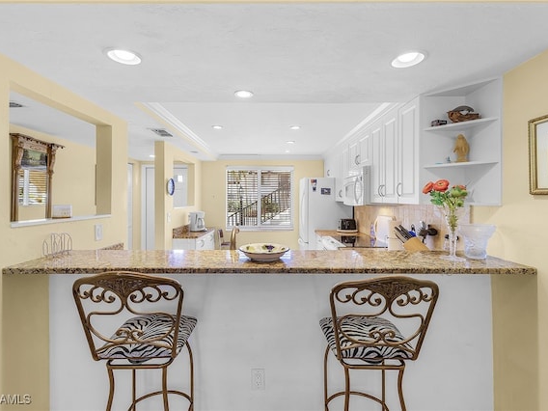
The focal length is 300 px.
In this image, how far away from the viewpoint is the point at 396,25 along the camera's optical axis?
1253 millimetres

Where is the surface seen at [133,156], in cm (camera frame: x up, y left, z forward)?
(86, 246, 531)

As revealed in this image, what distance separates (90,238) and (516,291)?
2776 mm

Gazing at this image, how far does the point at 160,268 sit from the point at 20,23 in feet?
3.93

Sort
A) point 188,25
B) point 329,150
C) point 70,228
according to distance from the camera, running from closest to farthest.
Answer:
point 188,25
point 70,228
point 329,150

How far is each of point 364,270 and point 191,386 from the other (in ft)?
3.77

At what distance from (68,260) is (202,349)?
0.91 metres

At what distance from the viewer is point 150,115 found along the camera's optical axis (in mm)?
2672

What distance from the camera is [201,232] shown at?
502 centimetres

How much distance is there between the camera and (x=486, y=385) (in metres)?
1.77

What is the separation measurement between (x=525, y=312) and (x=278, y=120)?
8.43ft

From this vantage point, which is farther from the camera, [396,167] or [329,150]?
[329,150]

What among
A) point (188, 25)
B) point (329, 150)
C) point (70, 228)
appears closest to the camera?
point (188, 25)

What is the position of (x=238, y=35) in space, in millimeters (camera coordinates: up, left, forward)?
(746, 154, 1326)

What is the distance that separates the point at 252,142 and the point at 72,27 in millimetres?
3300

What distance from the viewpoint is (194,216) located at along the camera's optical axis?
16.5 ft

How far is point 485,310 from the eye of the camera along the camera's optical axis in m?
1.77

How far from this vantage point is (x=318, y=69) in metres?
1.68

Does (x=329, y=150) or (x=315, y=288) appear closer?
(x=315, y=288)

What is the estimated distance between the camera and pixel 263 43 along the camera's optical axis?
4.59ft

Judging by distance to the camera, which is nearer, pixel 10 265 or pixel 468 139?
pixel 10 265

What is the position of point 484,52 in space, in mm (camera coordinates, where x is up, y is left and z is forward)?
(750, -1034, 1488)

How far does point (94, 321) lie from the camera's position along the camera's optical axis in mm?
1754
